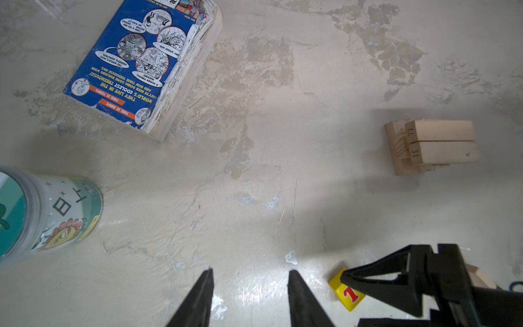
Q1. Do we move right or left to line up with the round printed tin at (48, 212)?
a: left
b: right
A1. a

Q2. In image space from the wrist cam, does the gripper go up or down toward the blue paperback book at (141, 62)?
a: up
b: down
A2. a

Q3. How far to the side of the end effector does the blue paperback book at (141, 62) lie?
a: right: 138 mm
b: left: 138 mm
A3. b

Q4. How deep is the round printed tin at (48, 212) relative to the fingertips, in the gripper's pointing direction?
a: 149 mm
b: 15 mm
c: 69 mm
d: 32 mm
A4. c

Q5. How far ahead of the fingertips is the blue paperback book at (141, 62), measured along the gripper's pointing direction?
a: 125 mm
b: 335 mm
c: 548 mm
d: 205 mm
A5. d

